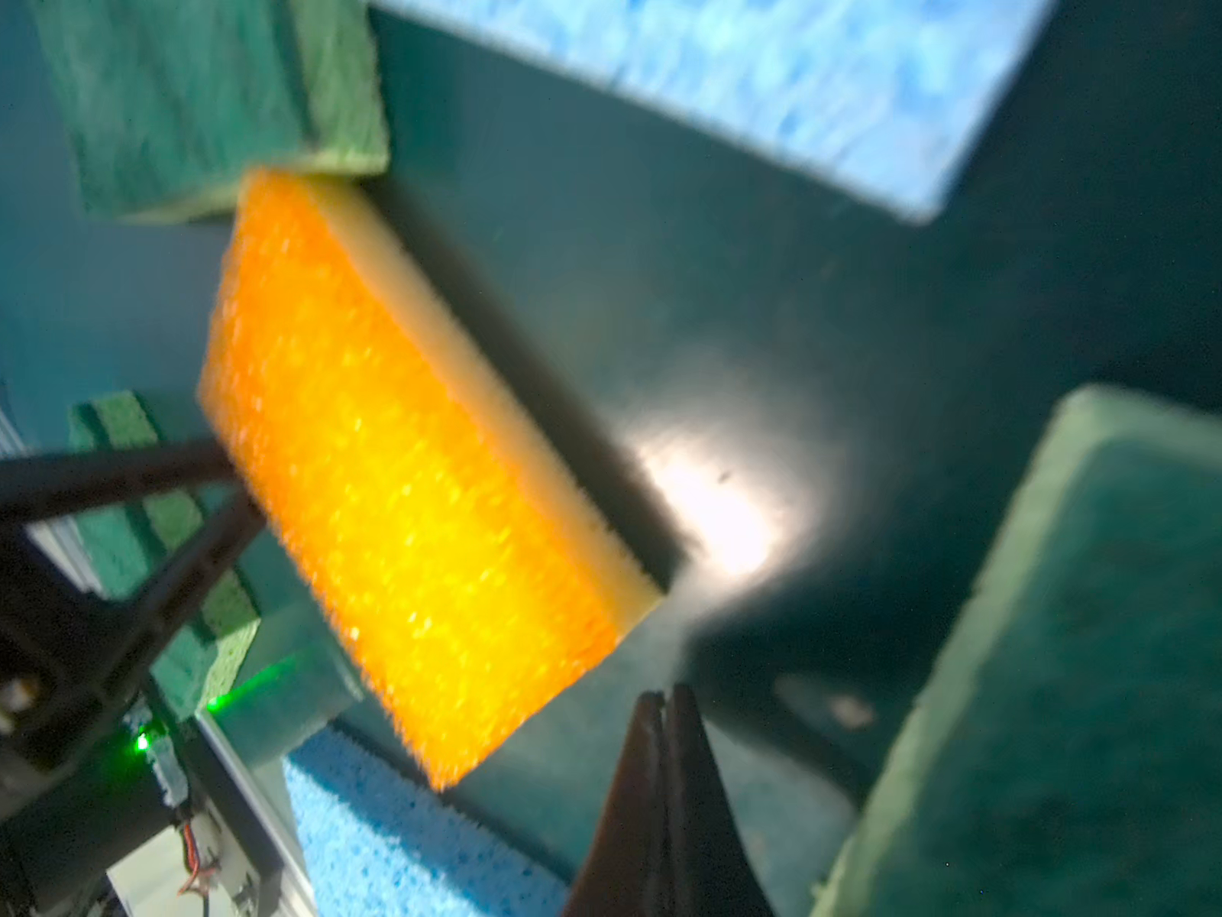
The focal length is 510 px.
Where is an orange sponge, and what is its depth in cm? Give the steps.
Pixel: (474, 578)
Endpoints: (226, 260), (552, 697)
Span in the image = √((552 − 226)² + (697 − 260)²) = 545 px
True span ≈ 10.7 cm
Depth = focal length × true span ÷ span in the image = 510 × 10.7 ÷ 545 = 10.0 cm
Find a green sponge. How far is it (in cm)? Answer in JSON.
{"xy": [199, 90], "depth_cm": 10.6}
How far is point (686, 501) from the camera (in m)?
0.090
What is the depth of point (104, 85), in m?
0.126
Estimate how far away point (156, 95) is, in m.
0.114
